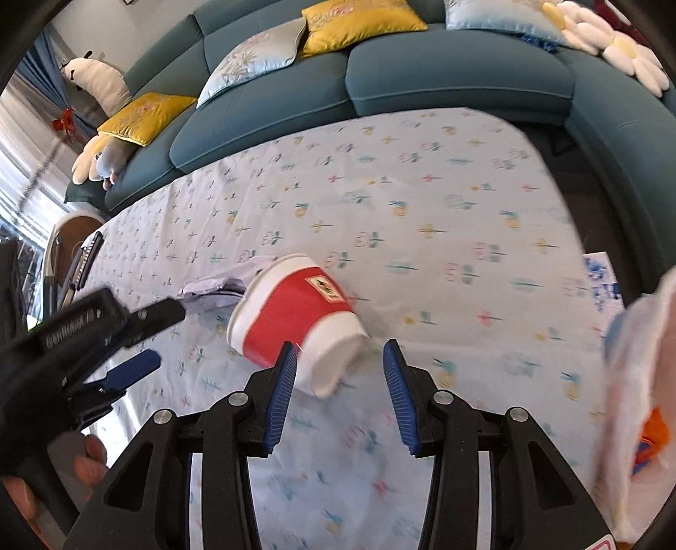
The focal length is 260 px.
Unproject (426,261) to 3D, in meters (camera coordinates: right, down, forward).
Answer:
(0.066, -0.017, 0.189)

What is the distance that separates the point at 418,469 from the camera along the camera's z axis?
132 millimetres

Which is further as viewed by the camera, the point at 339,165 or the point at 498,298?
the point at 339,165

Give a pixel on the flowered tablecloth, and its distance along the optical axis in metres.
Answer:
(444, 203), 0.205 metres

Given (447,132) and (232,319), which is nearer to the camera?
(232,319)

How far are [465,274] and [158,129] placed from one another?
1.349m

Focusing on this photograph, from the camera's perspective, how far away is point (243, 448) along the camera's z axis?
0.209 feet

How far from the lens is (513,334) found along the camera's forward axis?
0.146 meters

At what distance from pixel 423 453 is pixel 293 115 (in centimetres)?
79.6

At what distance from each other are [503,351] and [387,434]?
0.094 metres

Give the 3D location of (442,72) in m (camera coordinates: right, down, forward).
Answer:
(0.265, -0.548, 0.471)

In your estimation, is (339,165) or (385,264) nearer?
(385,264)

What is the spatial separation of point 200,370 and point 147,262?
9.08 inches

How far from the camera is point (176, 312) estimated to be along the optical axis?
0.140 m

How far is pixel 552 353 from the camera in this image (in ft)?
0.427

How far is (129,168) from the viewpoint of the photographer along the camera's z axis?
84.9 cm

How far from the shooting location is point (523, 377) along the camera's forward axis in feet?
0.436

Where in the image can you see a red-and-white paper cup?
(296,322)

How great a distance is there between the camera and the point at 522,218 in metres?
0.175
